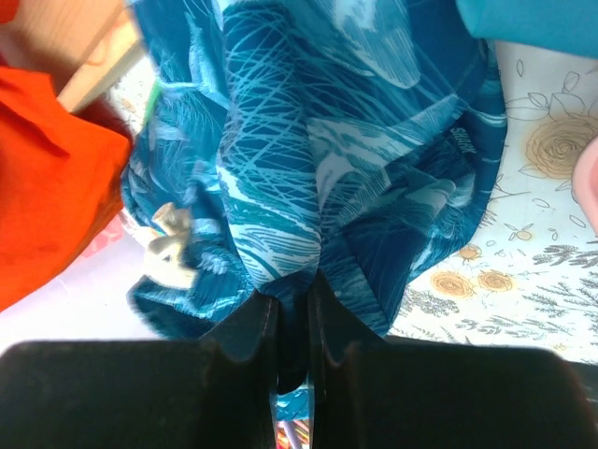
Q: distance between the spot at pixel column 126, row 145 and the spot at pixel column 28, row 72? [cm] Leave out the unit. 11.2
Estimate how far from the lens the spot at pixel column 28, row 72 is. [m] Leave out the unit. 0.352
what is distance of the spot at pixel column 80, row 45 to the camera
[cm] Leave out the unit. 35.1
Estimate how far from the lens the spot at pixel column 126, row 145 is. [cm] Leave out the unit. 43.1
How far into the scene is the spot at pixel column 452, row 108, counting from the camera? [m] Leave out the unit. 0.157
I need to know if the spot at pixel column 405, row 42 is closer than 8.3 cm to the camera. Nope
